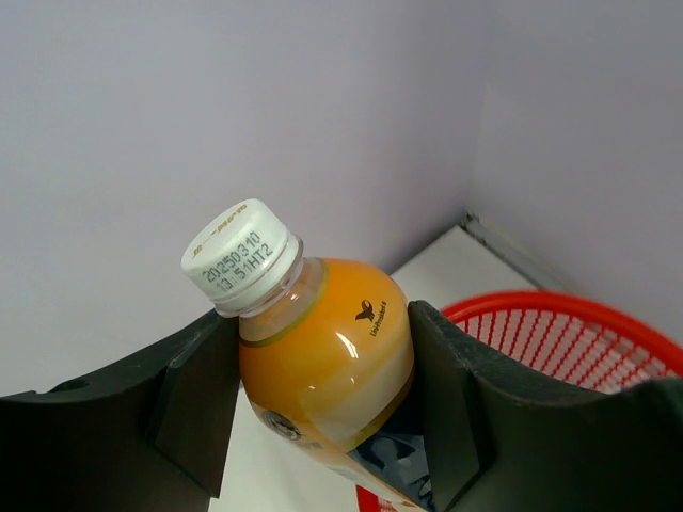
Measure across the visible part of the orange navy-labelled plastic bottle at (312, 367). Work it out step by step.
Actual span ≈ 5.2 cm
Endpoints: (249, 399), (407, 320)
Apparent span = √((407 - 249)² + (399 - 320)²) = 177 px
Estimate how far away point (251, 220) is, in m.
0.11
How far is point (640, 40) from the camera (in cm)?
33.4
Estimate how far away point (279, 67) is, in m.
0.32
